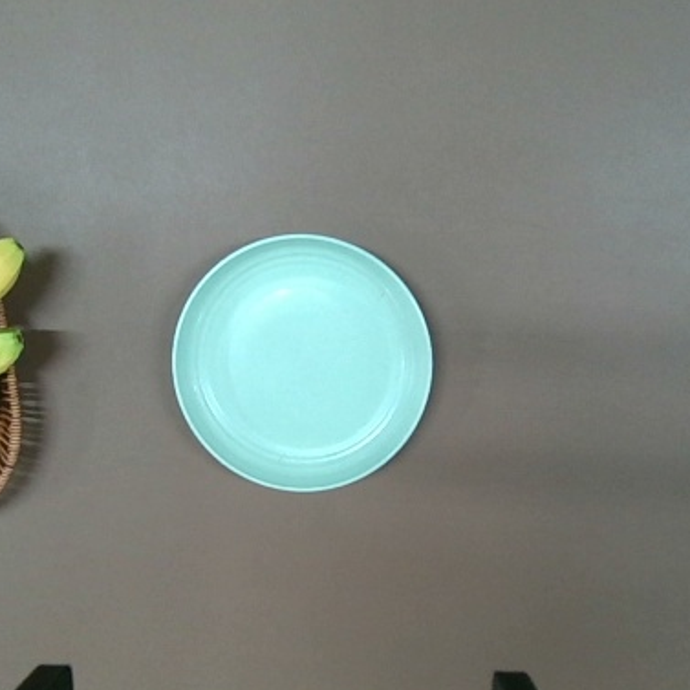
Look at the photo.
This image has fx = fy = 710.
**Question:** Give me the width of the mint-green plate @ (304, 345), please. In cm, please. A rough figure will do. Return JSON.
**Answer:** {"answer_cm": 20}

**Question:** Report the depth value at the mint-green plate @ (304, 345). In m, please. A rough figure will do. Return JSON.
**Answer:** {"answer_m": 0.56}

